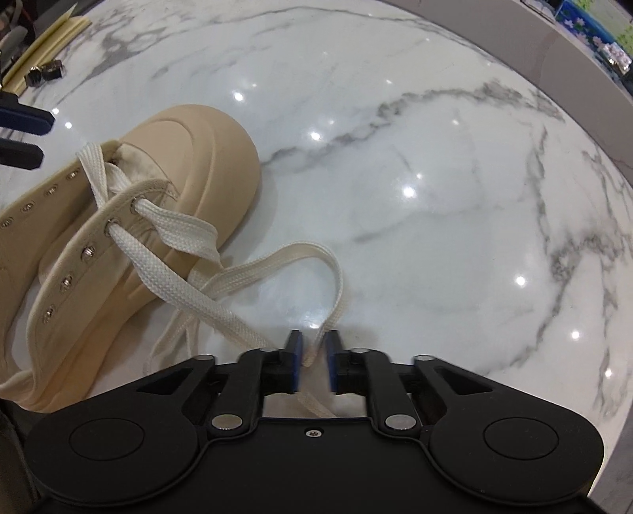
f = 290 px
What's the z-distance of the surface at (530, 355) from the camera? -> 17.0 centimetres.
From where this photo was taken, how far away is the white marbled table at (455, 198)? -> 19.8 centimetres.
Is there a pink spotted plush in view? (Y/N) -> N.
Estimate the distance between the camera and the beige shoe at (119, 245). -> 10.8 centimetres.
